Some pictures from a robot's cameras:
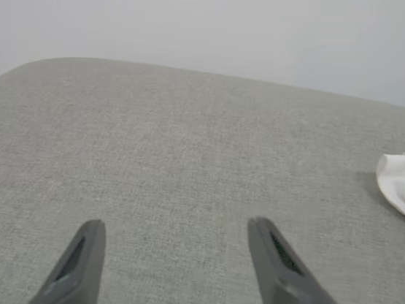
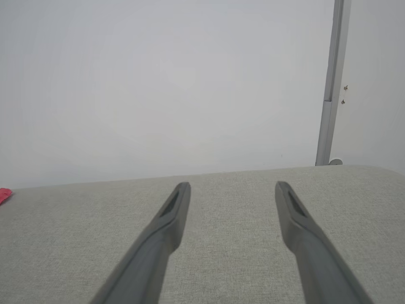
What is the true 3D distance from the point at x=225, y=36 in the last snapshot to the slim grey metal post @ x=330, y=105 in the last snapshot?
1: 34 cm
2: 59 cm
1
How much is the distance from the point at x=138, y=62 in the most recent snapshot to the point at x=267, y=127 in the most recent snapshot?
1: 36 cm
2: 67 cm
1
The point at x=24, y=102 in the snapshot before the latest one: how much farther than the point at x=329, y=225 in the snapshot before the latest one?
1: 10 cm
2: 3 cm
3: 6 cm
1
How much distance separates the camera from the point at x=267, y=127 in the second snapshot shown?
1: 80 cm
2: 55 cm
2
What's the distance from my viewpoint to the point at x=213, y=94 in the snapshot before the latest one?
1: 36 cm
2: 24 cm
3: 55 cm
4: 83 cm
1
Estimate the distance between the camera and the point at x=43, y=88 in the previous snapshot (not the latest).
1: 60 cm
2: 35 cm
2
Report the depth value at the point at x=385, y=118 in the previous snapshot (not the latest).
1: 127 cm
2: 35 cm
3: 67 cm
2
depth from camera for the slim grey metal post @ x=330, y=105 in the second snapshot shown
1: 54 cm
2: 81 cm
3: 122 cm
1
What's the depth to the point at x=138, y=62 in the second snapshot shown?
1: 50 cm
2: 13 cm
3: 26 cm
1
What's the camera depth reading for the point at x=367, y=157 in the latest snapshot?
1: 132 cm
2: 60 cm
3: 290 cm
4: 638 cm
2
